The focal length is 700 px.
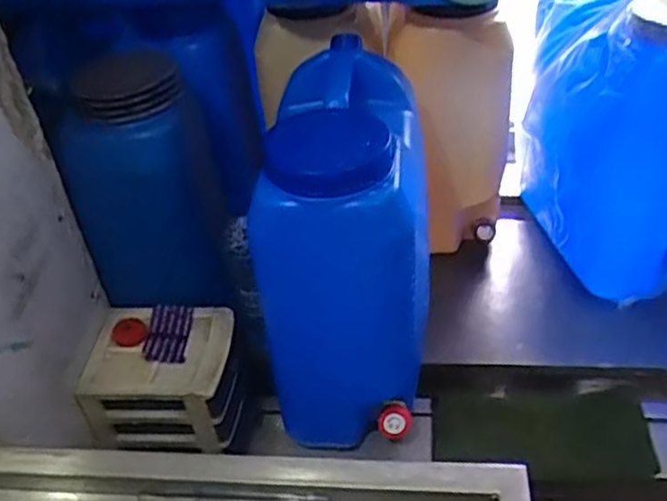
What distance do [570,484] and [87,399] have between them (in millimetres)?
598

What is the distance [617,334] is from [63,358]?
787 millimetres

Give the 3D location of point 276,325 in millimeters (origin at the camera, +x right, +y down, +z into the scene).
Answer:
(-67, 89, 831)

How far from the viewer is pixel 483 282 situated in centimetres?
117.8

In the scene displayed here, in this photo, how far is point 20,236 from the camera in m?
0.727

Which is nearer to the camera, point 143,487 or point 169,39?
point 143,487

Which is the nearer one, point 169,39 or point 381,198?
point 381,198

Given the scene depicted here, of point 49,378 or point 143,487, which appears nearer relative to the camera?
point 143,487

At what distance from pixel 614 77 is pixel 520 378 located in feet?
1.448

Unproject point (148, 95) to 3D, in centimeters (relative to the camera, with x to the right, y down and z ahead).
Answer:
(-21.2, -17.9, 81.6)

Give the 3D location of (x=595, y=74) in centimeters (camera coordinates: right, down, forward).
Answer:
(35.2, -23.6, 93.9)

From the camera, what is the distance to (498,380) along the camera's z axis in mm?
1028

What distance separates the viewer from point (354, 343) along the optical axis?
82.2 cm

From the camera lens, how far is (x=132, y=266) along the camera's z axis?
90.4 centimetres

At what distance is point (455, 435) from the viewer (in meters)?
0.939

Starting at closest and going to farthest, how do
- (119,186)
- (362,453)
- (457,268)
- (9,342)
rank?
(9,342) < (119,186) < (362,453) < (457,268)

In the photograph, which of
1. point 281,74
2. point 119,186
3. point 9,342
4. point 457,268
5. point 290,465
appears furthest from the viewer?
point 457,268

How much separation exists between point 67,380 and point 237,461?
30.3 centimetres

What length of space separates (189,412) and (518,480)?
41.2cm

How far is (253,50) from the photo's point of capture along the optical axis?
108.5 cm

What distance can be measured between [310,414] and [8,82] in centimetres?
51.9

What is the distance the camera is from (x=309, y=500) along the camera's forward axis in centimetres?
60.9

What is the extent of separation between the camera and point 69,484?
0.643 metres
